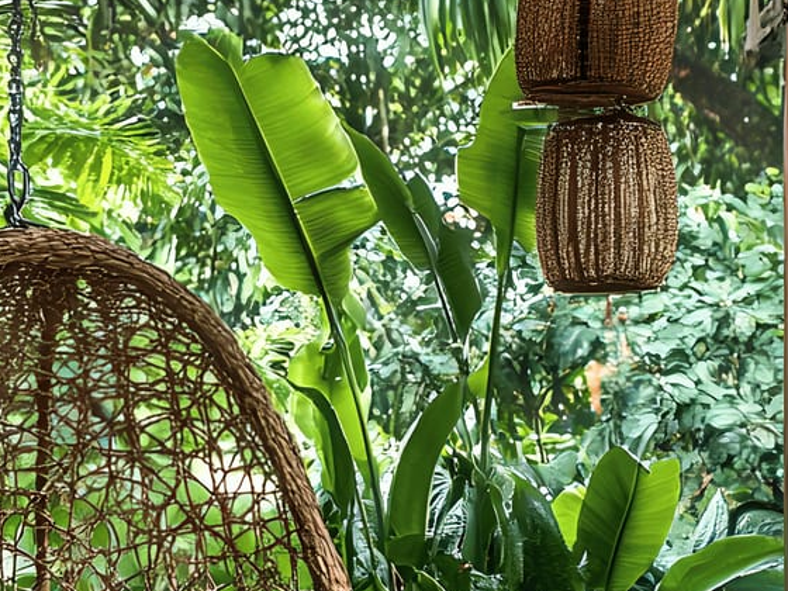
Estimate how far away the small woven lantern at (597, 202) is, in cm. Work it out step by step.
Opposite edges: (607, 110), (607, 295)
Real span: about 29.6 cm
Span in the image = 295 - 110 = 185 px
Focal length: about 1930 px
Depth = focal length * real span / span in the image = 1930 * 29.6 / 185 = 308.8 cm
